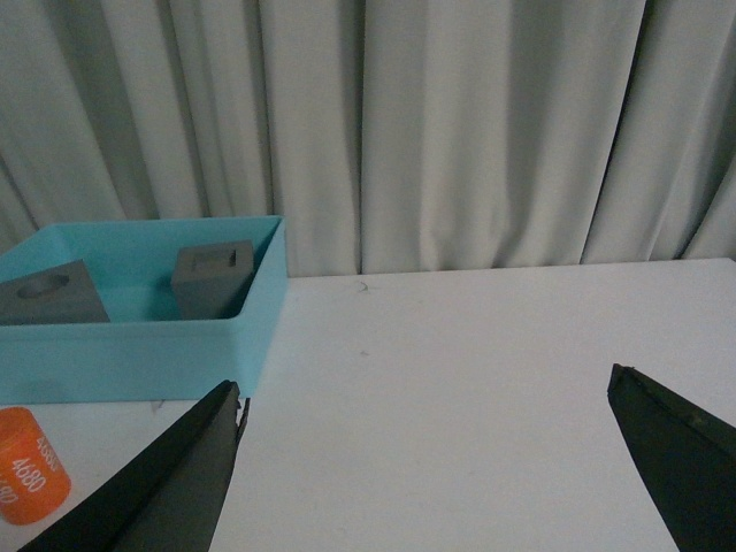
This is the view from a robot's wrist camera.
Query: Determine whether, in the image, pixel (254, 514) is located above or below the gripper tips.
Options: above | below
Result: below
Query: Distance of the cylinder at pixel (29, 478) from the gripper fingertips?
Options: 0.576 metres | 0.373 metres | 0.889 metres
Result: 0.373 metres
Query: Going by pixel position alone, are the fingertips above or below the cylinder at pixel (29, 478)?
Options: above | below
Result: above
